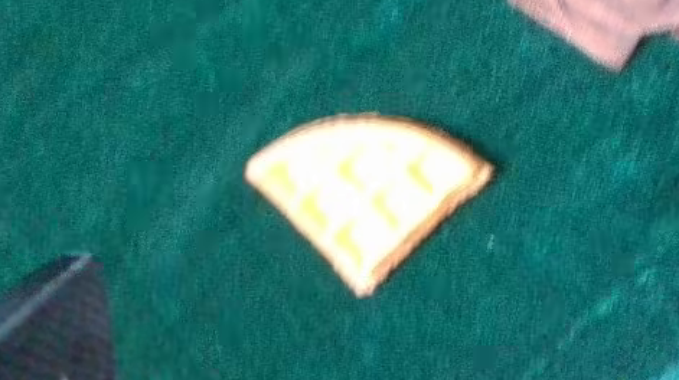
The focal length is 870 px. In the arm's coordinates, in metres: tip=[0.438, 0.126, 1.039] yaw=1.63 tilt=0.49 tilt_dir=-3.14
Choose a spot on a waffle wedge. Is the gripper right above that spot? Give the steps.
Waffle wedge: at (369, 193)
Where the gripper would land: (422, 213)
Offset right in the image ≈ -0.024 m
Offset up in the image ≈ 0.009 m
Image right, in the arm's axes = (cos(yaw), sin(yaw)) = (cos(1.63), sin(1.63)) = (-0.059, 0.998)
Image up, in the arm's axes = (-sin(yaw), cos(yaw)) = (-0.998, -0.059)
Move = offset right × image right + offset up × image up = -0.024 × (-0.059, 0.998) + 0.009 × (-0.998, -0.059) = (-0.008, -0.024) m
Target = tip + move = (0.438, 0.126) + (-0.008, -0.024) = (0.430, 0.102) m
Length of the move = √((-0.008)² + (-0.024)²) = 0.025 m
Lined up (within 0.02 m)? 0.025 ≥ 0.02, so no
